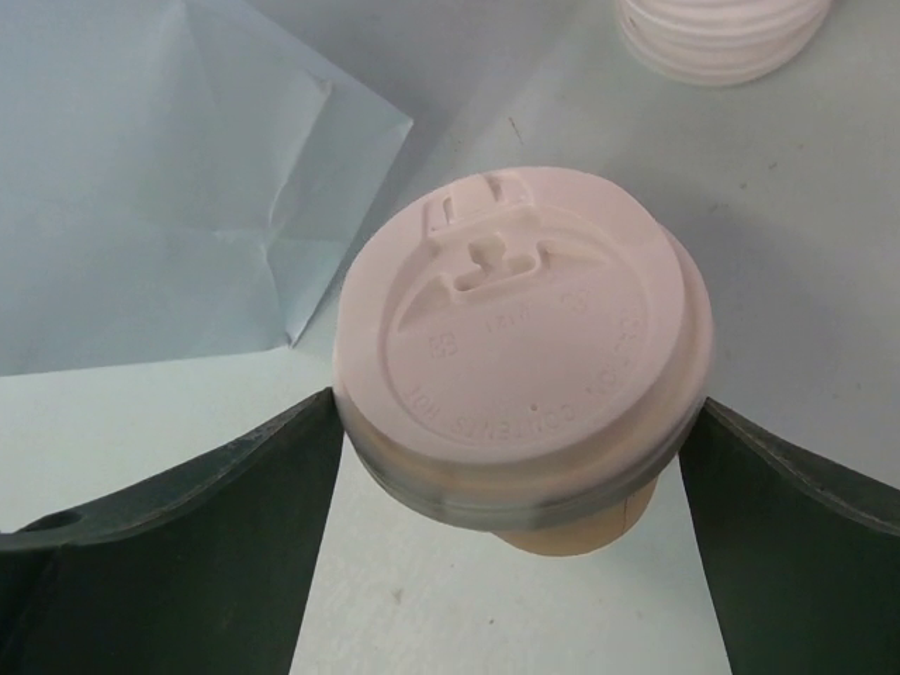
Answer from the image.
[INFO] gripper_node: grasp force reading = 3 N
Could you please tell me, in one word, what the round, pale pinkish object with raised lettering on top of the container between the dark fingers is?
Lid
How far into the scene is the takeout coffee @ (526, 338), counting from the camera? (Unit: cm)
Roughly 12.1 centimetres
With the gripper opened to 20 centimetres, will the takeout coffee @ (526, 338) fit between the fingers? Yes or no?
Yes
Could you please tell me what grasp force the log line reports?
The log line reports a grasp force of 3 N.
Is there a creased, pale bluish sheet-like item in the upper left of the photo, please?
Yes, there is.
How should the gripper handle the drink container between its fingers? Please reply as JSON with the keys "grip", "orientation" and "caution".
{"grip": "gentle, even pressure on both sides", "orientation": "keep upright", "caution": "avoid squeezing hard or popping off the top, as there may be hot liquid inside"}
